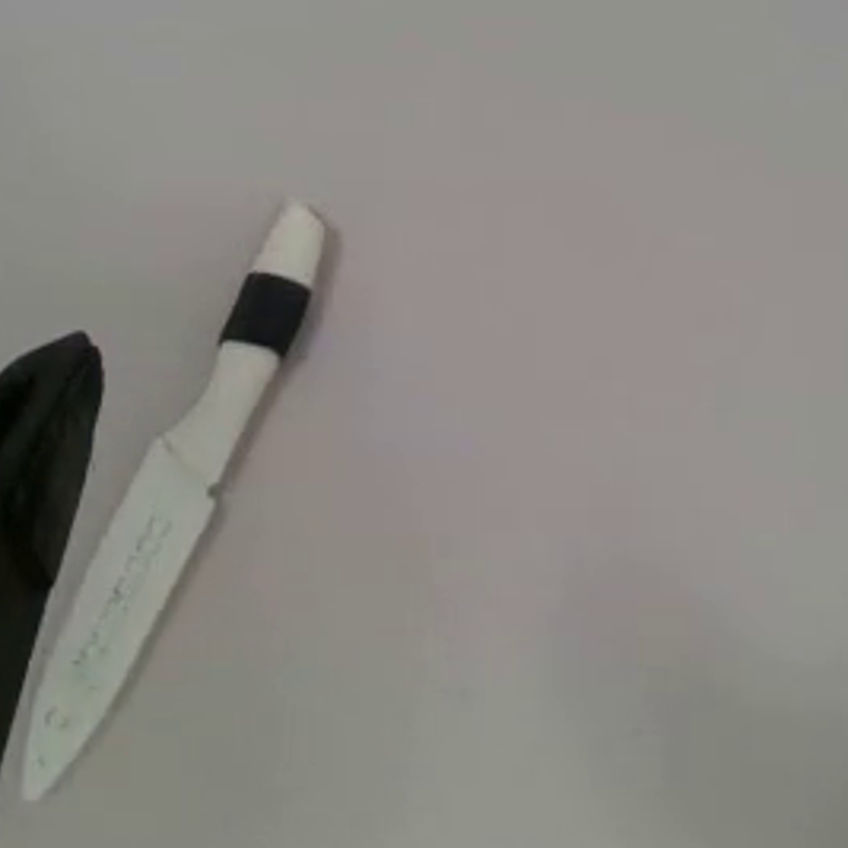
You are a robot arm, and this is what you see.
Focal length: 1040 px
Question: How wide is the knife where the fingers would close on it? Give it in inches. Digits only.
Answer: 1.1

